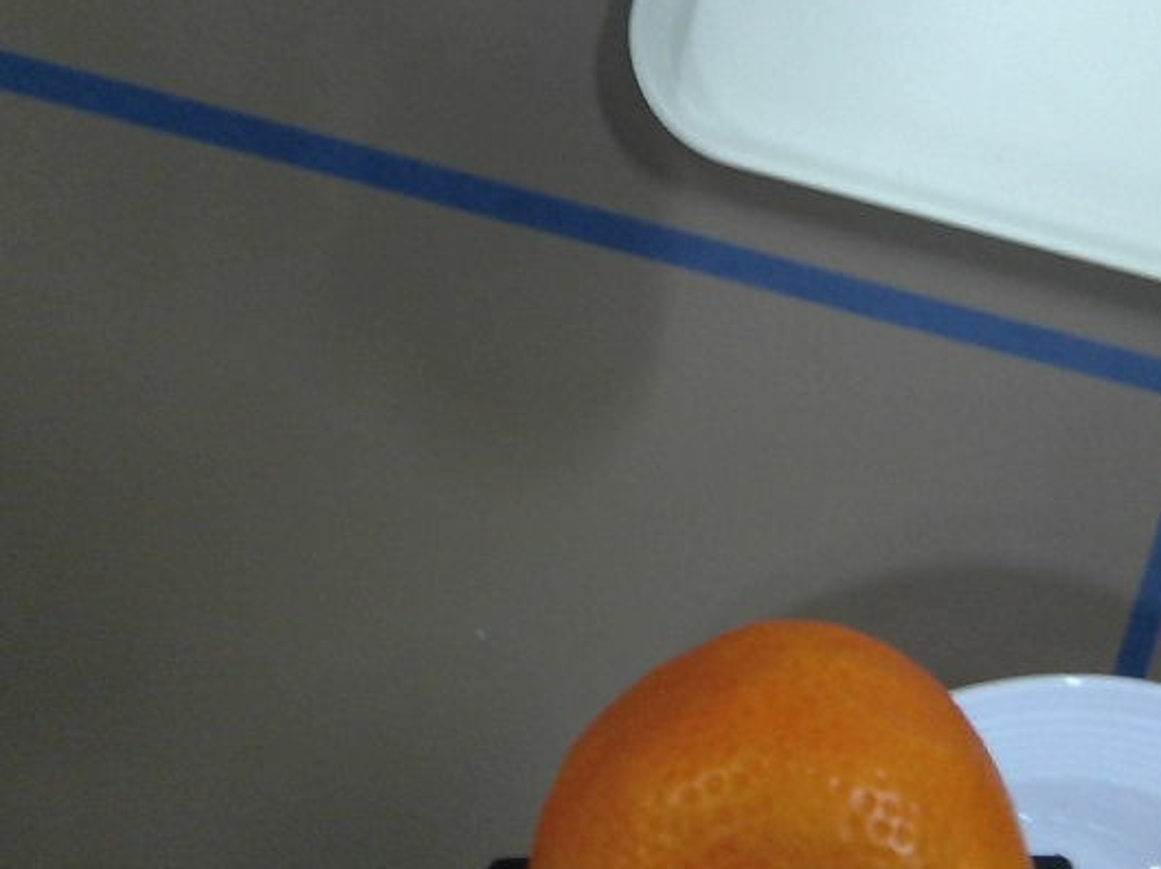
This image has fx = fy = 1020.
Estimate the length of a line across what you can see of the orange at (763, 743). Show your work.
Physical span ≈ 6.1 cm
Endpoints: (576, 743), (979, 743)
Span in pixels = 979 − 576 = 403 px
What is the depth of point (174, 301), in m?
0.264
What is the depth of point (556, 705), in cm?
27.9
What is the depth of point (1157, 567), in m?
0.294
